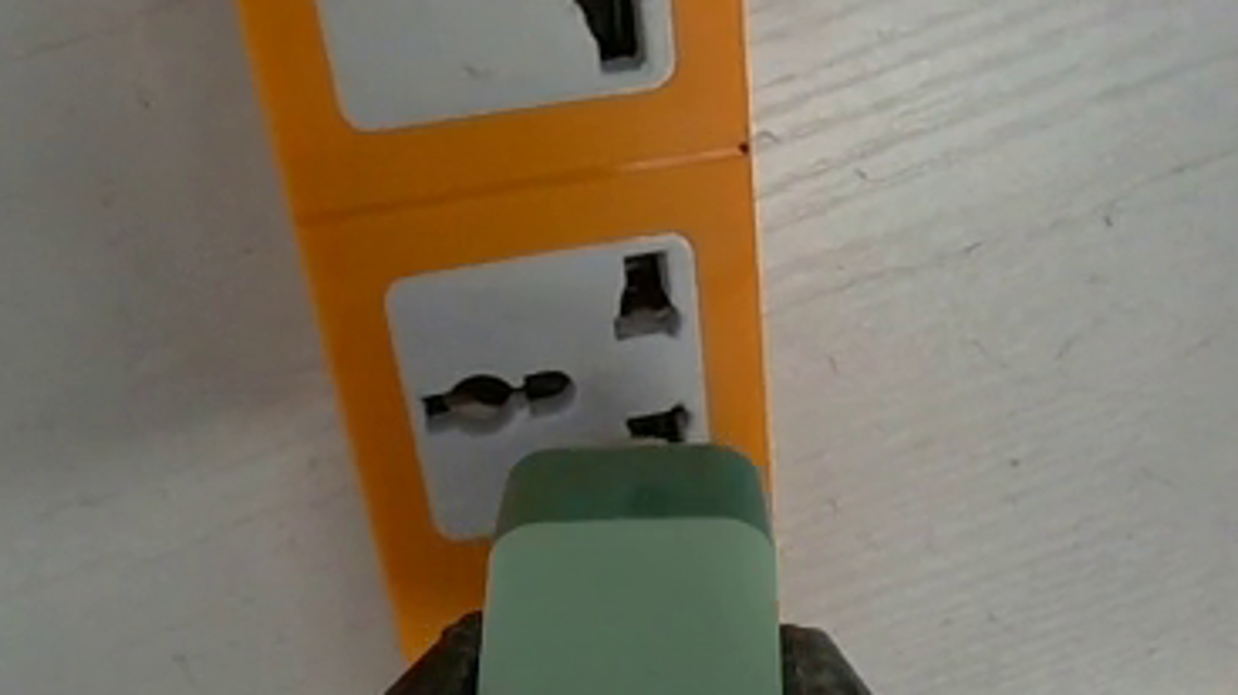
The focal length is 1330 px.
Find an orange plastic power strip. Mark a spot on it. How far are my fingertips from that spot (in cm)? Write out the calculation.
Where the fingertips would meet: pixel (652, 654), depth: about 14.9 cm
Orange plastic power strip: pixel (504, 187), depth: about 13.6 cm
Forward = object depth - fingertip depth = 13.6 - 14.9 = -1.3 cm
Right of the fingertips: about -1.5 cm
Down from the fingertips: about -4.9 cm
Straight-line distance = sqrt(forward^2 + right^2 + down^2) = sqrt((-1.3)^2 + (-1.5)^2 + (-4.9)^2) = 5.3 cm
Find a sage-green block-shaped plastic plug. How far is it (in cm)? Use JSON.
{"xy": [632, 686], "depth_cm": 10.9}
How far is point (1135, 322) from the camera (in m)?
0.203
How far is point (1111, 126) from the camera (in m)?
0.184
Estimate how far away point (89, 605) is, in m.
0.186
